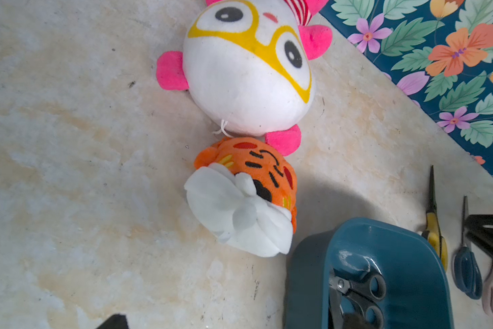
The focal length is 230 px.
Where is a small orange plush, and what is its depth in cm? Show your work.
Location: (244, 155)
Endpoints: (213, 144), (295, 198)
Size in pixels = √((295 - 213)² + (198 - 144)²) = 98 px
Actual size ≈ 8.4 cm
Depth = focal length × actual size / size in pixels = 230 × 8.4 / 98 = 19.7 cm
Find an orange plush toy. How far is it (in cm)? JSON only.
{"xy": [242, 185], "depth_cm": 16.0}
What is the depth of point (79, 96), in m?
0.188
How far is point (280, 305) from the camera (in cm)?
22.3
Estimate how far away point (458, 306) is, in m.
0.343
